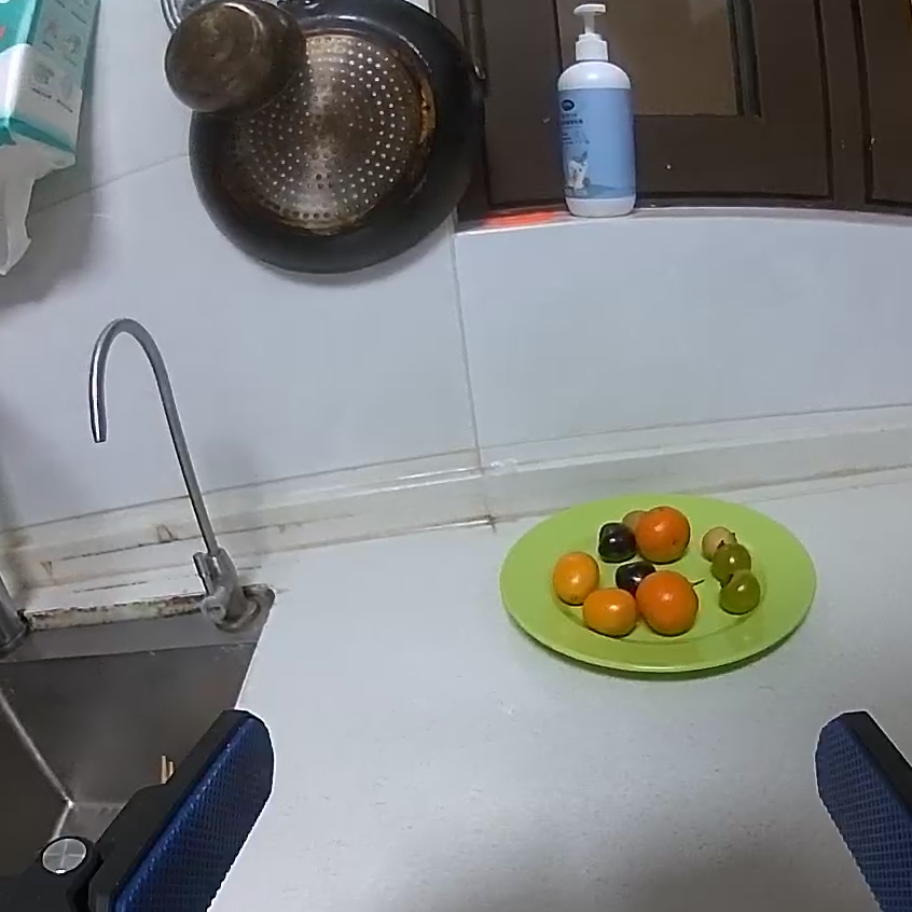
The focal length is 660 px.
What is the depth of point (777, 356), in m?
0.556
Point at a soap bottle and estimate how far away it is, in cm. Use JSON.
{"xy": [596, 114], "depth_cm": 44.6}
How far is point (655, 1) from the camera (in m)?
0.466
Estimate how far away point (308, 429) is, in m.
0.535
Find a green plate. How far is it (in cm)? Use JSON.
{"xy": [722, 640], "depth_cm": 38.9}
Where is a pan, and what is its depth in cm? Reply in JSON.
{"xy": [357, 159], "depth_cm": 40.1}
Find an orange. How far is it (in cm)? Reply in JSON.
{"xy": [668, 606], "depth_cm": 39.6}
